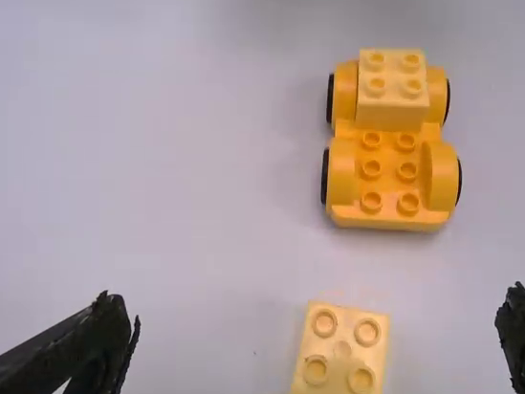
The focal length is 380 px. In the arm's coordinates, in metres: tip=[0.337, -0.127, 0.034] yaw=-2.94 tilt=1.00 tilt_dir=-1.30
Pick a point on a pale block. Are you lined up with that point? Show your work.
Pale block: at (393, 91)
Where the gripper would land if it went straight down: (323, 343)
Offset right in the picture ≈ 0.036 m
Offset up in the picture ≈ 0.102 m
Picture right, in the arm's axes = (cos(yaw), sin(yaw)) = (cos(-2.94), sin(-2.94)) = (-0.980, -0.200)
Picture up, in the arm's axes = (-sin(yaw), cos(yaw)) = (0.200, -0.980)
Move = offset right * picture right + offset up * picture up = 0.036 * (-0.980, -0.200) + 0.102 * (0.200, -0.980) = (-0.015, -0.107) m
New position = tip + move = (0.337, -0.127) + (-0.015, -0.107) = (0.322, -0.234) m
Distance to move = sqrt((-0.015)^2 + (-0.107)^2) = 0.108 m
Lined up (within 0.02 m)? 0.108 >= 0.02, so no
